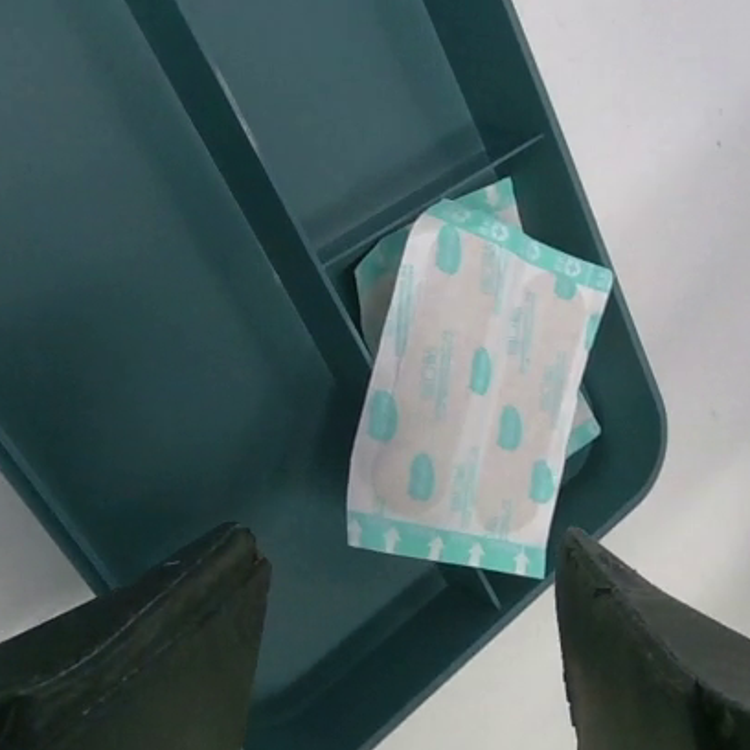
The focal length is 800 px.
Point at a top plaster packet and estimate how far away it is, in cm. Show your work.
Pixel: (478, 396)
Endpoints: (437, 560), (516, 224)
Span in the image = sqrt((516 - 437)^2 + (560 - 224)^2) = 345 px
Real span: about 8.9 cm
Depth = focal length * real span / span in the image = 800 * 8.9 / 345 = 20.6 cm
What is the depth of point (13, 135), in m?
0.166
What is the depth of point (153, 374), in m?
0.187
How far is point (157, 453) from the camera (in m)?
0.190
